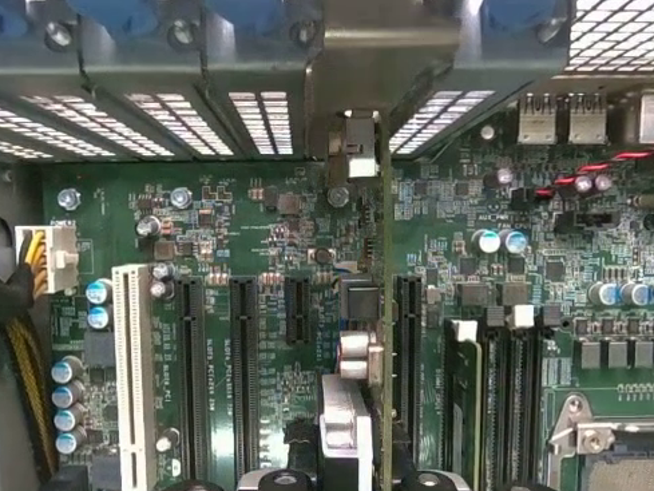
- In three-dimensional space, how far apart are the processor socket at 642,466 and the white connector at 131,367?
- The distance is about 20.2 centimetres.
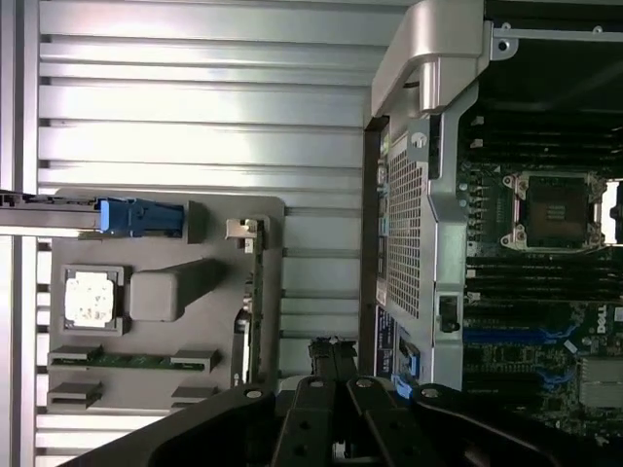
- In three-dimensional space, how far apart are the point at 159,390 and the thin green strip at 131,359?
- The distance is about 4.2 centimetres.
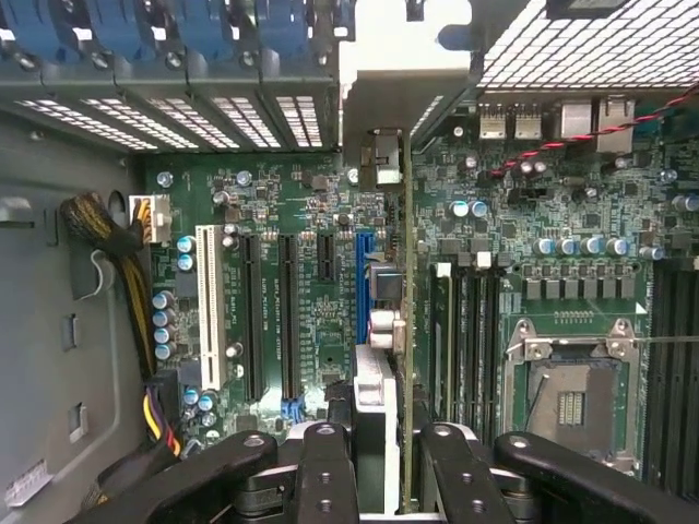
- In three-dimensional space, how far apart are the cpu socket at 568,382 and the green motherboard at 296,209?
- The distance is about 17.8 centimetres.
